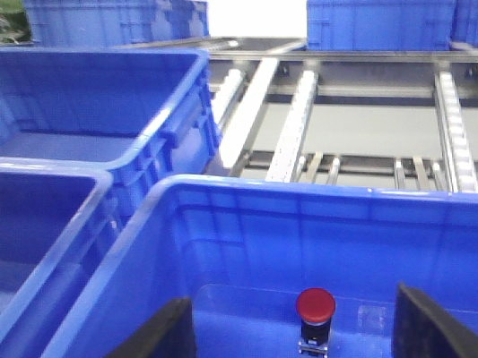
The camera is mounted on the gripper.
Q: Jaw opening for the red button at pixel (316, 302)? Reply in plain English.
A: The breadth of the red button at pixel (316, 302) is about 3.7 cm.
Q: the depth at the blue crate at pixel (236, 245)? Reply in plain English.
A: The camera is separated from the blue crate at pixel (236, 245) by 48.9 cm.
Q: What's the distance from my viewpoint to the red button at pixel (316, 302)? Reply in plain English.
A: Relative to the camera, the red button at pixel (316, 302) sits at a depth of 42.8 cm.
